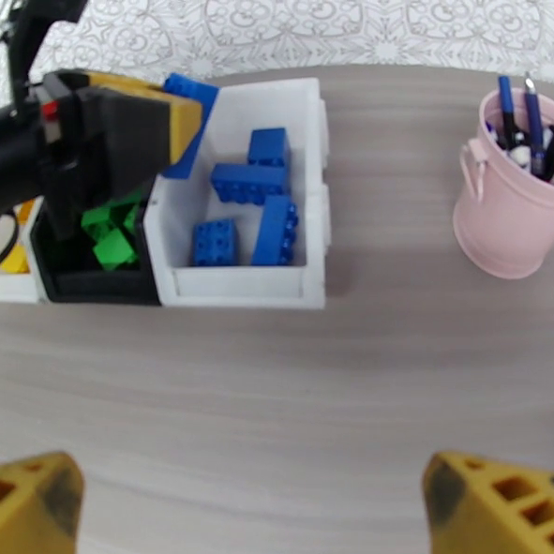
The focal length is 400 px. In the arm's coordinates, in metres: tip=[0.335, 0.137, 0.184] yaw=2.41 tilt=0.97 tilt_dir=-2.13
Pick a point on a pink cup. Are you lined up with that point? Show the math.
Pink cup: at (508, 207)
Spot straight below the gripper: (324, 474)
Offset right in the image ≈ 0.137 m
Offset up in the image ≈ 0.139 m
Image right, in the arm's axes = (cos(yaw), sin(yaw)) = (cos(2.41), sin(2.41)) = (-0.744, 0.668)
Image up, in the arm's axes = (-sin(yaw), cos(yaw)) = (-0.668, -0.744)
Move = offset right * image right + offset up * image up = 0.137 * (-0.744, 0.668) + 0.139 * (-0.668, -0.744) = (-0.195, -0.012) m
Goal = tip + move = (0.335, 0.137) + (-0.195, -0.012) = (0.140, 0.125) m
Distance to move = sqrt((-0.195)^2 + (-0.012)^2) = 0.195 m
Lined up (within 0.02 m)? 0.195 >= 0.02, so no
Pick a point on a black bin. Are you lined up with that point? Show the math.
Black bin: at (102, 286)
Spot straight below the gripper: (324, 474)
Offset right in the image ≈ -0.161 m
Offset up in the image ≈ 0.139 m
Image right, in the arm's axes = (cos(yaw), sin(yaw)) = (cos(2.41), sin(2.41)) = (-0.744, 0.668)
Image up, in the arm's axes = (-sin(yaw), cos(yaw)) = (-0.668, -0.744)
Move = offset right * image right + offset up * image up = -0.161 * (-0.744, 0.668) + 0.139 * (-0.668, -0.744) = (0.027, -0.211) m
Goal = tip + move = (0.335, 0.137) + (0.027, -0.211) = (0.362, -0.074) m
Distance to move = sqrt(0.027^2 + (-0.211)^2) = 0.213 m
Lined up (within 0.02 m)? 0.213 >= 0.02, so no
